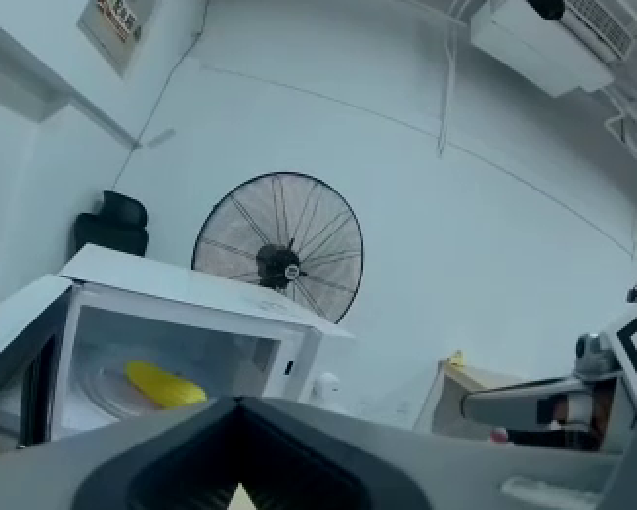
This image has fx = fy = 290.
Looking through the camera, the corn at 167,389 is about 39 centimetres away.
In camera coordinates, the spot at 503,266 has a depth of 206 centimetres.
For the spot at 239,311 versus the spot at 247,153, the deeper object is the spot at 247,153.
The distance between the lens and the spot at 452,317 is 199 centimetres.
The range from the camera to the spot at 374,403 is 193 centimetres.
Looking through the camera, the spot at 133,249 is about 141 centimetres away.
